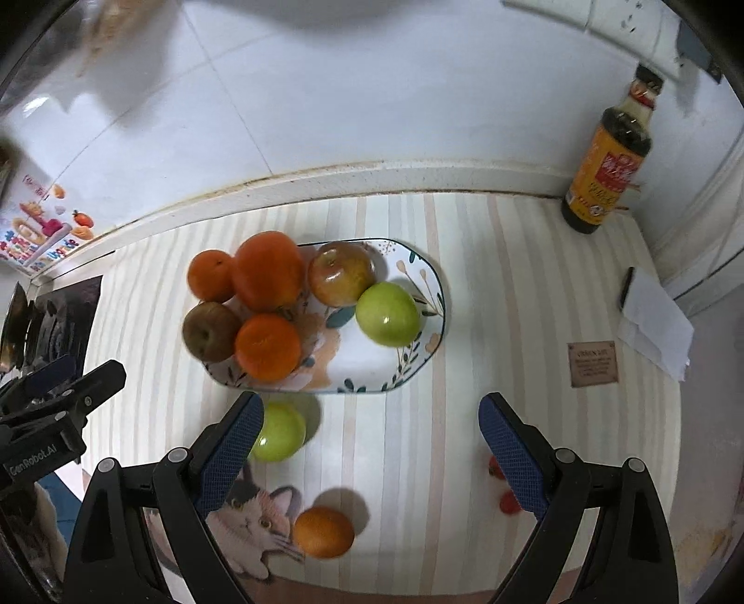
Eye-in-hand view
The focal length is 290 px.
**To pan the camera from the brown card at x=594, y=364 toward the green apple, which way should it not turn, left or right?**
right

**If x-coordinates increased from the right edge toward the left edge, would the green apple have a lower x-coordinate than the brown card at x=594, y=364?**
no

